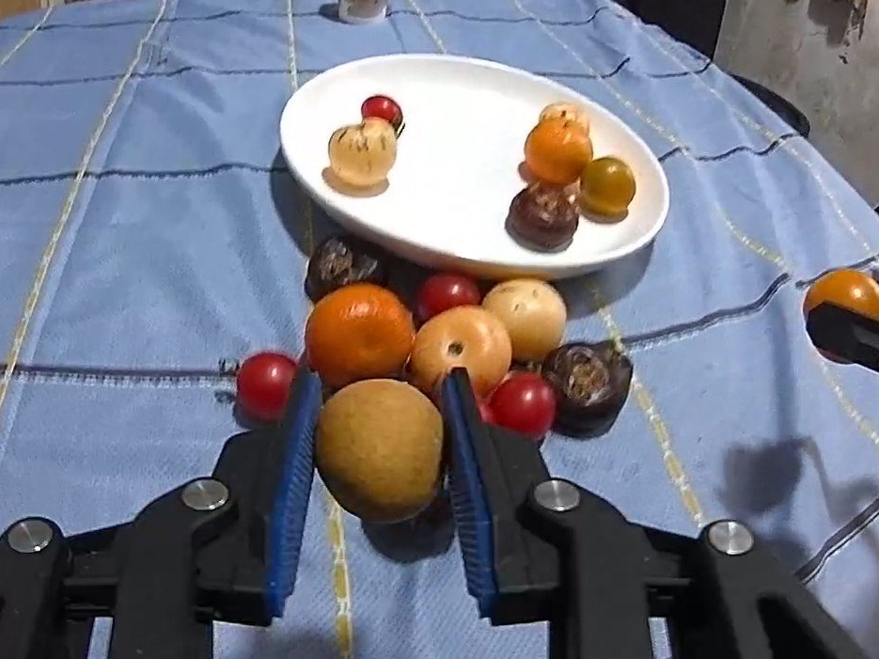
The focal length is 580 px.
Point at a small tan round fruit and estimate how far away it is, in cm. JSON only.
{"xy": [378, 441], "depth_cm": 10.0}
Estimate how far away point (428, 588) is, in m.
0.185
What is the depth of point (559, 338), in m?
0.263
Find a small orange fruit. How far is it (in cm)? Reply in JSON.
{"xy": [357, 336], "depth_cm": 23.2}
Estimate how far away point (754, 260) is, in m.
0.342
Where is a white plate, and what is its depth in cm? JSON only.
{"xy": [467, 110], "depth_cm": 44.4}
